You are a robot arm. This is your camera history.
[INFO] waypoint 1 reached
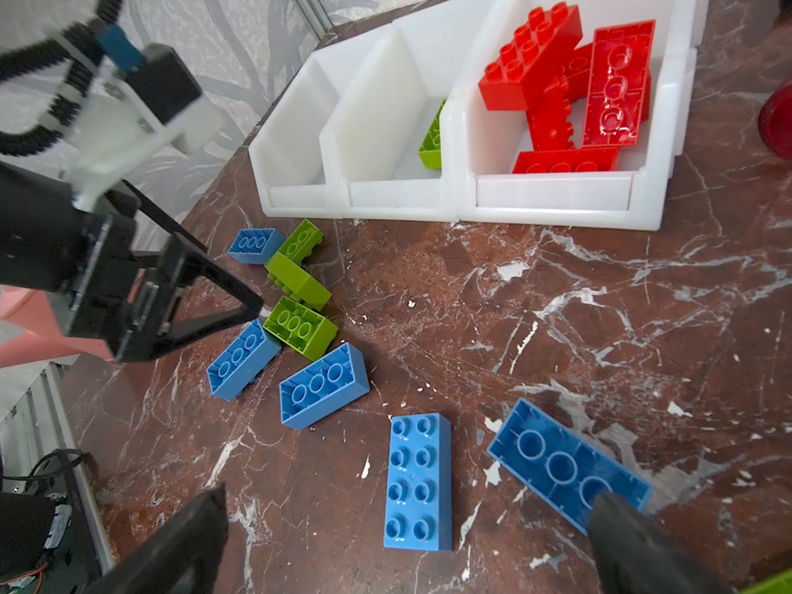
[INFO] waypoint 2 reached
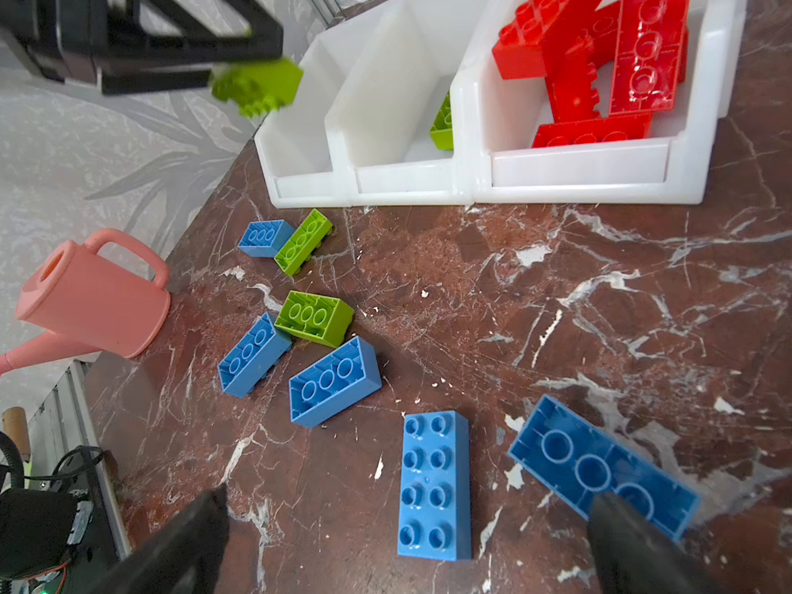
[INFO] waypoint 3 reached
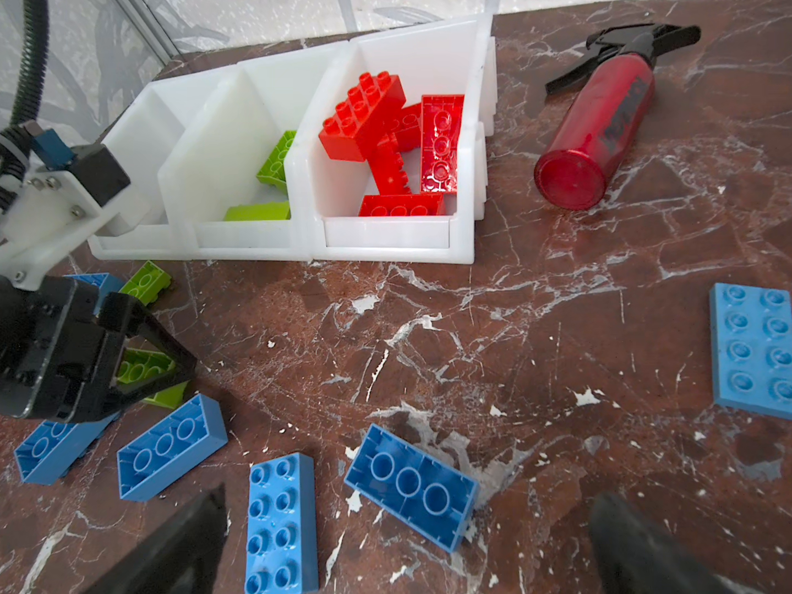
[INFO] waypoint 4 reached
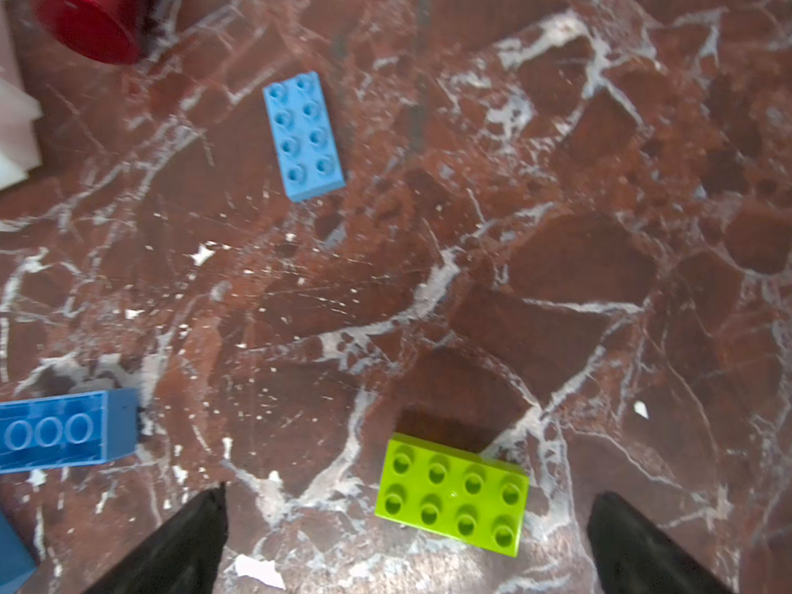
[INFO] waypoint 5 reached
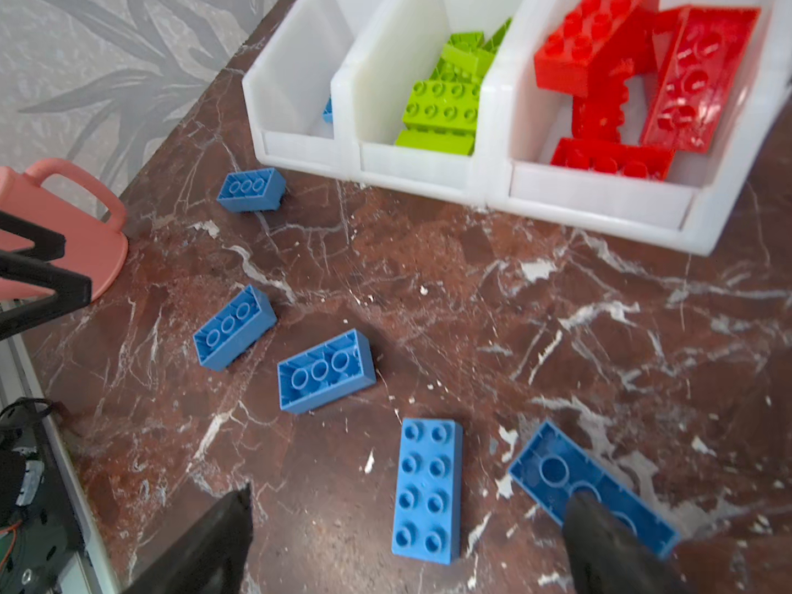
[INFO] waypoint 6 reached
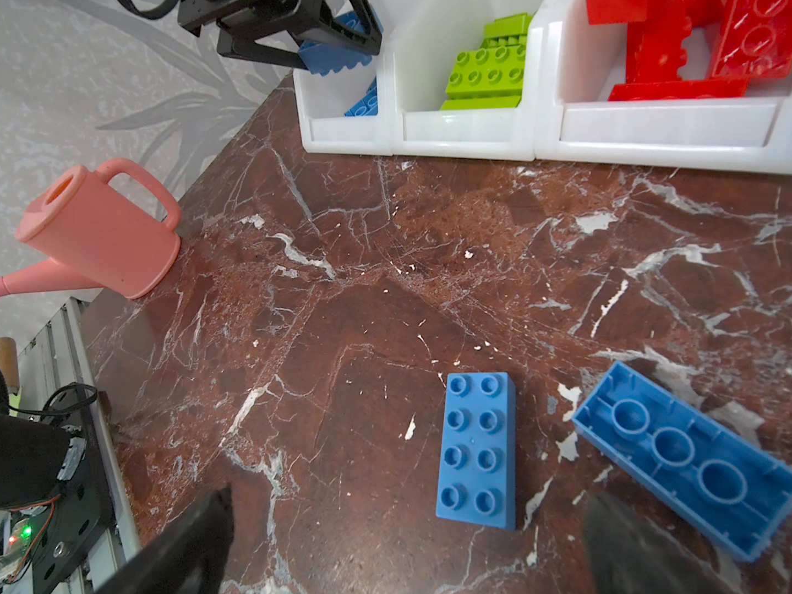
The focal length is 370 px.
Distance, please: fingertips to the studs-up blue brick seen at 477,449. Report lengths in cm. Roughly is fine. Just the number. 9
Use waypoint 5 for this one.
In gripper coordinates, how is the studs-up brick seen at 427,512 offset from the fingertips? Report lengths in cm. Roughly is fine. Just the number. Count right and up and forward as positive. [+2, -9, +6]
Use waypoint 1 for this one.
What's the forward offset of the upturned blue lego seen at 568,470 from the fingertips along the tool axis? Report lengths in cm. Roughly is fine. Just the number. 6
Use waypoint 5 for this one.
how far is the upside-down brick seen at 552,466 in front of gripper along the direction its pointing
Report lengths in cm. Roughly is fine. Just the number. 6
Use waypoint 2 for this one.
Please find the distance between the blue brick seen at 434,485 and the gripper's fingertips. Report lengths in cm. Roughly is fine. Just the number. 10
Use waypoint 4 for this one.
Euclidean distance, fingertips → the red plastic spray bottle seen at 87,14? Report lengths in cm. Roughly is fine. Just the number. 27
